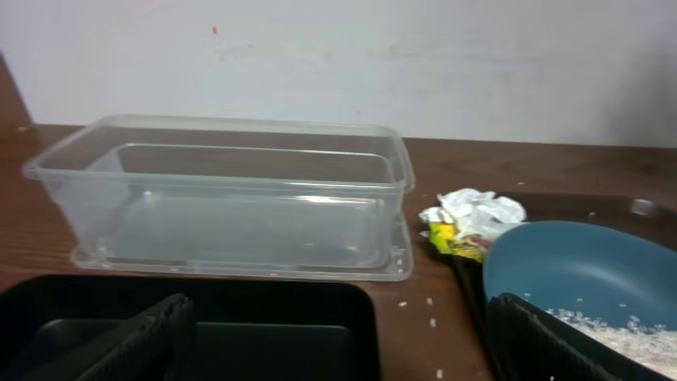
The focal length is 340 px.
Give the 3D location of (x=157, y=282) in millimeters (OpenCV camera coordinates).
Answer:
(-140, 69, 260)

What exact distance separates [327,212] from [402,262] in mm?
100

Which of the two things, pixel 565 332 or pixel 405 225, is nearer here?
pixel 565 332

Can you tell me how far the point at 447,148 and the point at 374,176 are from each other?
0.241m

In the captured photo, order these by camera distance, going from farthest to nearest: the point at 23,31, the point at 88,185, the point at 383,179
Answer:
the point at 23,31 → the point at 383,179 → the point at 88,185

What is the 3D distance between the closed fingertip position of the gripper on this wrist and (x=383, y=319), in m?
0.208

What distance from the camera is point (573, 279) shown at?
31.5cm

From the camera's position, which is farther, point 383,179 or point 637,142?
point 637,142

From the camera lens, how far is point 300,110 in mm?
594

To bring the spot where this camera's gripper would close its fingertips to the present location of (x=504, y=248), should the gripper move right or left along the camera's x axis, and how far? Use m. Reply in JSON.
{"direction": "right", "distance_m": 0.143}

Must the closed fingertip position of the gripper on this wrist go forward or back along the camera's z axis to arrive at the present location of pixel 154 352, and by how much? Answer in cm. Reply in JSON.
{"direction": "back", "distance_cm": 2.0}

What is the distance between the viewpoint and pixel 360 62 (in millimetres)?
553

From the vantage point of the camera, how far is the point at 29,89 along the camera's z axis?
0.573m

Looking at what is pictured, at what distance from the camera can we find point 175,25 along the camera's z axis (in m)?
0.523

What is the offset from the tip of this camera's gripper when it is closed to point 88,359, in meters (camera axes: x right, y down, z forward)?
(-0.043, -0.005, -0.036)

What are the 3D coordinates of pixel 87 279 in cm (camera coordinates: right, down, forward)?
(-19.3, 6.7, 25.9)

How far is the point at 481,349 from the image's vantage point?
26.5 cm

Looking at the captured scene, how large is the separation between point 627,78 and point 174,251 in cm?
72.5

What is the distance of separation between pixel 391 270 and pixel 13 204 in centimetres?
44.5

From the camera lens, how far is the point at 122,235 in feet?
1.011

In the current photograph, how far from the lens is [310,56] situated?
54.7 cm

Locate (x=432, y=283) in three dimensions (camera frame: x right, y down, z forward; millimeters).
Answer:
(86, 86, 323)

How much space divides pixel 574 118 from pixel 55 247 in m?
0.772

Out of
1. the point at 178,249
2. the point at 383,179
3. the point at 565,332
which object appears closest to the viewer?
the point at 565,332

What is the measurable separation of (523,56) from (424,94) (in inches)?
6.47

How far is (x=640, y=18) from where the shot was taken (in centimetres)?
52.2

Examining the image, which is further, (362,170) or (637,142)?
(637,142)
